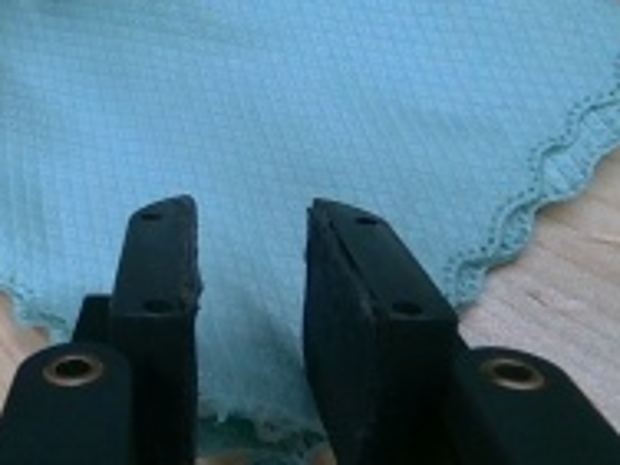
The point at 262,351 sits 0.10 m from the camera.
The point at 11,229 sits 0.13 m from the camera.
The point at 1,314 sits 0.12 m from the camera.
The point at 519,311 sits 0.13 m from the camera.
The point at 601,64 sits 0.15 m from the camera.
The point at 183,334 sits 0.07 m from the camera.
